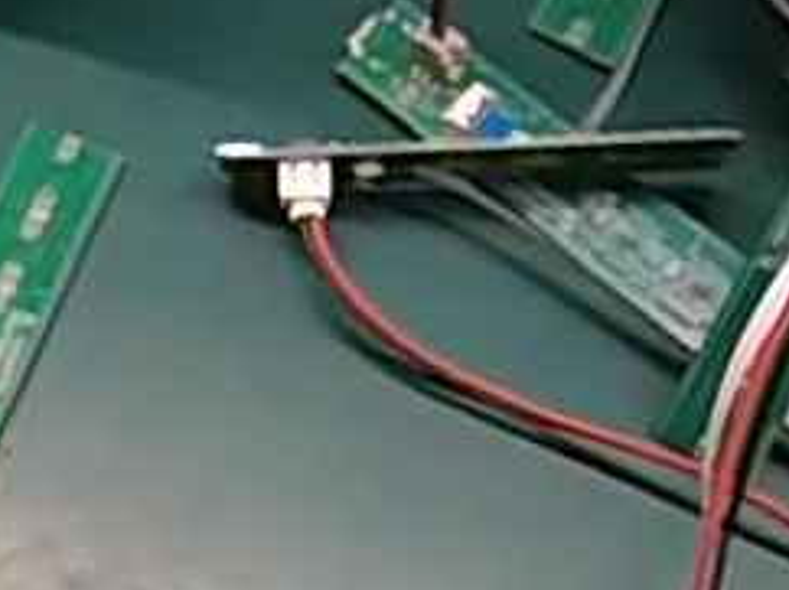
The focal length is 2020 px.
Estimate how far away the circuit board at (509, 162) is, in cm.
33.7
